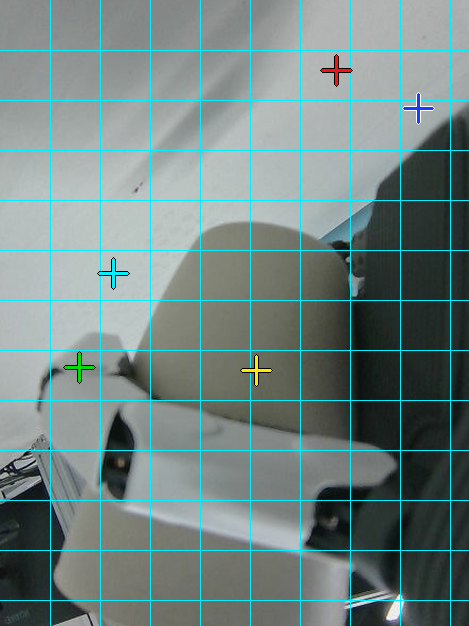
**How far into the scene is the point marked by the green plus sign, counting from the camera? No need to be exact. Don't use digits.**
Ten centimetres

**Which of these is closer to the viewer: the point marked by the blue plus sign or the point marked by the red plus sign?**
The point marked by the red plus sign

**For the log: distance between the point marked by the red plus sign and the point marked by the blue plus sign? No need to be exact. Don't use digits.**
Thirteen centimetres

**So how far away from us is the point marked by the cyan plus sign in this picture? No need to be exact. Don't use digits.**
Forty-one centimetres

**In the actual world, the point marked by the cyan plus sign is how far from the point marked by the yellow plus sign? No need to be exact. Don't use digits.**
Thirty-two centimetres

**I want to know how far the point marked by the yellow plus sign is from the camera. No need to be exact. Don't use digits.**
Eleven centimetres

